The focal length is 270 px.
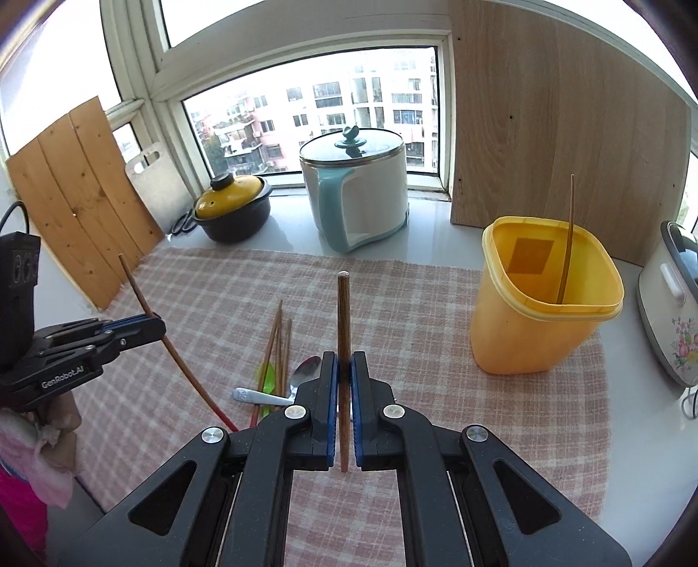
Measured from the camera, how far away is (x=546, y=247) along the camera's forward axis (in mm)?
229

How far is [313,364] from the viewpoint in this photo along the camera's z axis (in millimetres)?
294

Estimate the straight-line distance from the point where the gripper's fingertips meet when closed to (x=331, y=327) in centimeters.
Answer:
21.1

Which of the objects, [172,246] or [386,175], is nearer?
[386,175]

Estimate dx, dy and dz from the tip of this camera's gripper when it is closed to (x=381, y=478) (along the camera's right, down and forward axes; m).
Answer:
(0.035, 0.145, 0.083)

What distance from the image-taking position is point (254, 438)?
0.065m

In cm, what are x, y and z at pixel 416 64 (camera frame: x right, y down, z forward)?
(13.5, -41.9, 35.3)

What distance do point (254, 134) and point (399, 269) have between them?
0.502 m

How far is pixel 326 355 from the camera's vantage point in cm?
11.5

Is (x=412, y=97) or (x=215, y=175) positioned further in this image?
(x=215, y=175)

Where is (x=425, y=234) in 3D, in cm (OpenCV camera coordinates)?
(13.7, -9.4, 43.4)

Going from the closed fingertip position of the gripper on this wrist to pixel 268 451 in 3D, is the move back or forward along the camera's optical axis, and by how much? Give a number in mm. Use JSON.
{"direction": "back", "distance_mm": 69}

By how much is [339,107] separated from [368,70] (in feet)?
0.355

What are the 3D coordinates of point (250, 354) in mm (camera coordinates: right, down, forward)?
(-122, 84, 327)

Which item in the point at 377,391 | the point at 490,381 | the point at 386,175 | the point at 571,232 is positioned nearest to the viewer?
the point at 377,391

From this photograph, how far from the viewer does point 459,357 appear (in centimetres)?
28.4

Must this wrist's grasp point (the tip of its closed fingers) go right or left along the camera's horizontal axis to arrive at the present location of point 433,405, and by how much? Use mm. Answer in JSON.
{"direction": "right", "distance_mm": 93}

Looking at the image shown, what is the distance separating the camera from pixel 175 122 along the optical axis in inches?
19.92

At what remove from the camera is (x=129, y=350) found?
0.354m

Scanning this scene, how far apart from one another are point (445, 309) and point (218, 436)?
0.314 metres

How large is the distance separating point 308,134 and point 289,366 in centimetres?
50.3

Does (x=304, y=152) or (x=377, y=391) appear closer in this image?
(x=377, y=391)

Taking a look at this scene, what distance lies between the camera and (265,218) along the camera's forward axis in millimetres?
506

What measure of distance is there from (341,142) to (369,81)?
18.8 centimetres

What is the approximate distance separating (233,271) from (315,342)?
21.6 centimetres

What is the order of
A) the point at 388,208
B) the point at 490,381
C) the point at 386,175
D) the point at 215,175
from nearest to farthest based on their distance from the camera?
the point at 490,381, the point at 386,175, the point at 388,208, the point at 215,175

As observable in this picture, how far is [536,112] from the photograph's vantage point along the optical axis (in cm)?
26.1
